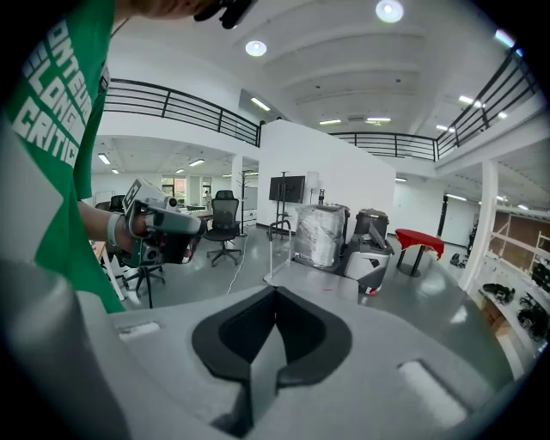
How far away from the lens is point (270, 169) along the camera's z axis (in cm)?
407.0

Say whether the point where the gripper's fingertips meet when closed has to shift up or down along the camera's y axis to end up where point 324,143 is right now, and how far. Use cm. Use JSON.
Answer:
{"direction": "up", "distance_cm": 207.2}

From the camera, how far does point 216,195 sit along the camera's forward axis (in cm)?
227.5

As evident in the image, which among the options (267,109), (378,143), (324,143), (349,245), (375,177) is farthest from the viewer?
(267,109)

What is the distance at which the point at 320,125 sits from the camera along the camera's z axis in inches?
251.96

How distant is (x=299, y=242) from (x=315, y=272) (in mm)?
505

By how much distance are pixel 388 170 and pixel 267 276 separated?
10.519 ft

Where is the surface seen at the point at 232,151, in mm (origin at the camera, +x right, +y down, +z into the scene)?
(-1246, -2019, 3418)

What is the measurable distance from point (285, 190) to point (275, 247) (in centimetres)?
152.5

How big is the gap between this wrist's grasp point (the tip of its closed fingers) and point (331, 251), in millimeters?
1826

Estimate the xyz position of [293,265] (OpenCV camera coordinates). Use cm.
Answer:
(26.1, 65.1, 183.2)

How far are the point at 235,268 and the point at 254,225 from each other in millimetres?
2889

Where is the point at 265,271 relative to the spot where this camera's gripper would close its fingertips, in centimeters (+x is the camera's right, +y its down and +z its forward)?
(-15.6, 73.2, 186.6)

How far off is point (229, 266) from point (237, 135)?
3.933 metres

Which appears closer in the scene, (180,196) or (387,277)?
(387,277)

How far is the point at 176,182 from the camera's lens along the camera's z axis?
6.285m

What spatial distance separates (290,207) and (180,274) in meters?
2.934

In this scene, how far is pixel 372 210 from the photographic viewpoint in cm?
210.9

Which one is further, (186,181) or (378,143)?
(186,181)

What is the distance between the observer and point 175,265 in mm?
1811

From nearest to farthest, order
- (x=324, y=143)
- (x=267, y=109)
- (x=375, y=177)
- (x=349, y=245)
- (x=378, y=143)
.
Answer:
(x=349, y=245) → (x=375, y=177) → (x=324, y=143) → (x=378, y=143) → (x=267, y=109)

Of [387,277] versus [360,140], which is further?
[360,140]

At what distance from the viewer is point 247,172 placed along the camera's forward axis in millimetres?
6730

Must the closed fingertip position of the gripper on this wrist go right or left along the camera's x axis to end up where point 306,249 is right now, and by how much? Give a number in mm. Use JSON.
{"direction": "right", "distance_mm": 464}

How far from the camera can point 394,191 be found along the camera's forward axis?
2.232 meters

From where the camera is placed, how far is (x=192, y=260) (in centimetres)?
203.8

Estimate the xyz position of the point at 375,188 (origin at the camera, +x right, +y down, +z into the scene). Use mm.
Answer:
(2238, -735, 2470)
